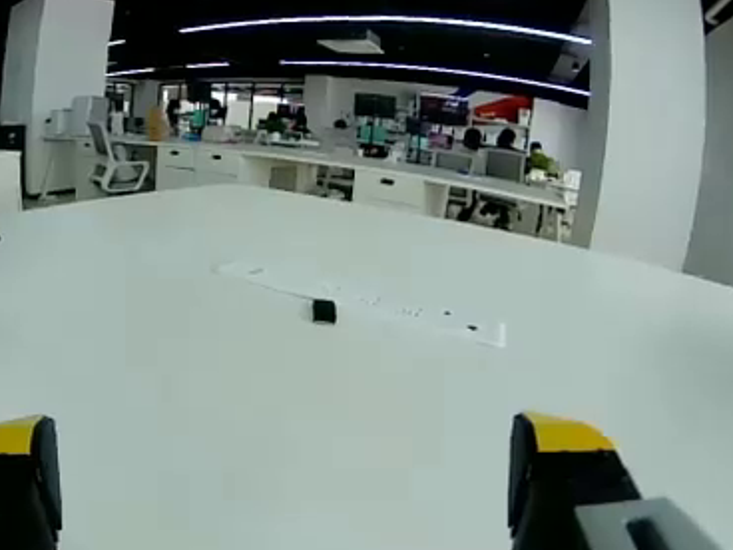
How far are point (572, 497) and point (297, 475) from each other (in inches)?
5.68

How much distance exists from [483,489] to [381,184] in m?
2.330

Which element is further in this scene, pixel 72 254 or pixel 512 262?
pixel 512 262

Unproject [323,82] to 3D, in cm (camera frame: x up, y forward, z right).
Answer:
(214.6, 435.9, -41.9)

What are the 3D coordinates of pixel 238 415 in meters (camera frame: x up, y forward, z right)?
(-0.081, 0.223, -0.070)

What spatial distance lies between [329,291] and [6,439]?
1.227ft

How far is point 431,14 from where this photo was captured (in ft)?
12.689

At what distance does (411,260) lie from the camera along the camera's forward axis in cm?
60.9

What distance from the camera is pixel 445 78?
4.707m

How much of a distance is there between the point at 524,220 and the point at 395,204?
192.2 centimetres

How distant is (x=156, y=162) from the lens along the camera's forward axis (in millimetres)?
2902

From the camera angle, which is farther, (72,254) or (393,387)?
(72,254)

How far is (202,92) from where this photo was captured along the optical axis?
170.68 inches

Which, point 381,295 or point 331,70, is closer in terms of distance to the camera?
point 381,295

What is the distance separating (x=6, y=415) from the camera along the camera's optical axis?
158mm

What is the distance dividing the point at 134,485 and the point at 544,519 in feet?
0.546

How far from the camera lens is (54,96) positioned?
135.70 inches

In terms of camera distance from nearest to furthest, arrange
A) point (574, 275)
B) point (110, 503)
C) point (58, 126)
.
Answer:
point (110, 503) < point (574, 275) < point (58, 126)

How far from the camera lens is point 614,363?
34.7cm

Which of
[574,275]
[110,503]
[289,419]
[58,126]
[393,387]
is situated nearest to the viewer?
[110,503]

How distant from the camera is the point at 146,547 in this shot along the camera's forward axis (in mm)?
123

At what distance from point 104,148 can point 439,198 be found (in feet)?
8.747

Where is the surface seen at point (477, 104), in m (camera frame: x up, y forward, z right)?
(2.035, 4.774, 1.431)
